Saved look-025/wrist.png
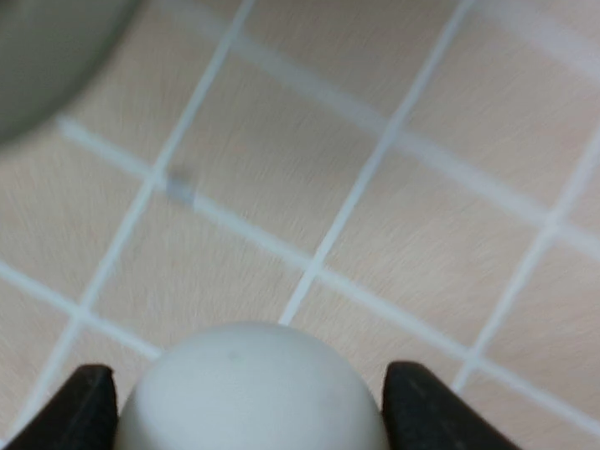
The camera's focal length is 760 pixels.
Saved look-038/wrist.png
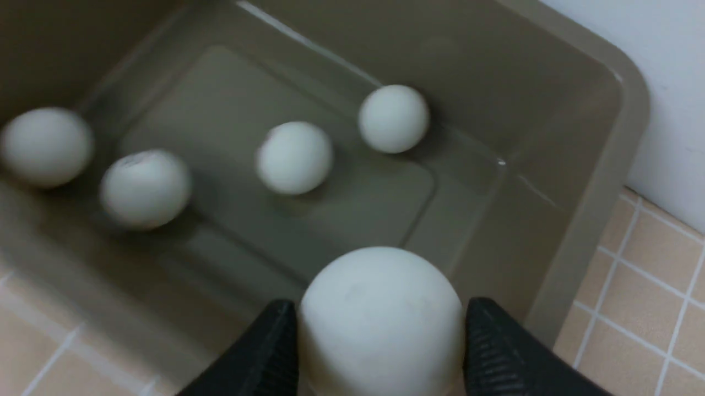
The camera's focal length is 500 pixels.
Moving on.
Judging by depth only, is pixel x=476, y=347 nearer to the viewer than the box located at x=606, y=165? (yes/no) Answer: yes
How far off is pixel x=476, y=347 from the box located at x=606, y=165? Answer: 15.7 cm
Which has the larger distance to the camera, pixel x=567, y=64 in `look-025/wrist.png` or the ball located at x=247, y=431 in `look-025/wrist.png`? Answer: pixel x=567, y=64 in `look-025/wrist.png`
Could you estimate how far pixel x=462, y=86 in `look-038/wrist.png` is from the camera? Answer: 30.0 cm
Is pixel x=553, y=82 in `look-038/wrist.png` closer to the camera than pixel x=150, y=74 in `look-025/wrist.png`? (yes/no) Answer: no
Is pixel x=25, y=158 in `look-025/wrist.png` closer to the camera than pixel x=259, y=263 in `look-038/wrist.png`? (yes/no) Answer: yes
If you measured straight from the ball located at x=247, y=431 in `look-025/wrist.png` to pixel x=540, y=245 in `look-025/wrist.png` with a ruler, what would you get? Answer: 11.9 cm
